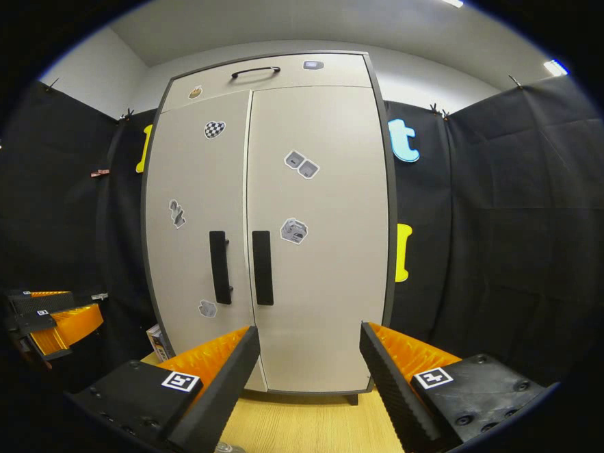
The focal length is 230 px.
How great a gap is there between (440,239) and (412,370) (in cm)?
120.2

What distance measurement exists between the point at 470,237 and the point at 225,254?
112.8 cm

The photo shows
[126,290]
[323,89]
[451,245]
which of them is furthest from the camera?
[451,245]

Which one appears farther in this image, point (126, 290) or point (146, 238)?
point (126, 290)

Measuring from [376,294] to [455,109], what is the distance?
1.62 m

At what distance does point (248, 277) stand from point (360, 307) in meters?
0.21

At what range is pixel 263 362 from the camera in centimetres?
38.3

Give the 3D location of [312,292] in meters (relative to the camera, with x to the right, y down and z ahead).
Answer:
(0.019, 0.133, 0.374)

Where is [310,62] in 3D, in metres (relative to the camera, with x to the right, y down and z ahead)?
(0.018, -0.446, 0.387)

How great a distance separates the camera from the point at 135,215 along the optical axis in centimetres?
82.0

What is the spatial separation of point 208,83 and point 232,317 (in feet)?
1.95

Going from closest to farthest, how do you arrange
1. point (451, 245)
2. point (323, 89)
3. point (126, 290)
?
point (323, 89), point (126, 290), point (451, 245)

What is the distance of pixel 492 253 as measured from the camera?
72.4 centimetres

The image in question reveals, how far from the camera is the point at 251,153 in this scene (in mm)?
364

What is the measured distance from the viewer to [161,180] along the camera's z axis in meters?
0.37

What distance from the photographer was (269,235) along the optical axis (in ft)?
1.15

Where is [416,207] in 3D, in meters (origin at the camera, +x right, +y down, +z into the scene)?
(0.600, -0.114, 1.036)

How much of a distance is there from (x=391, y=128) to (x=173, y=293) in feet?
4.13

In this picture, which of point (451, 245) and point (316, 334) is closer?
point (316, 334)

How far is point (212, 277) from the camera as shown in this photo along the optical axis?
36.8cm

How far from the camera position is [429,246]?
3.401 feet

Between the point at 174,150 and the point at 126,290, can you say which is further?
the point at 126,290

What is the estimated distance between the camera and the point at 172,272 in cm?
37.1
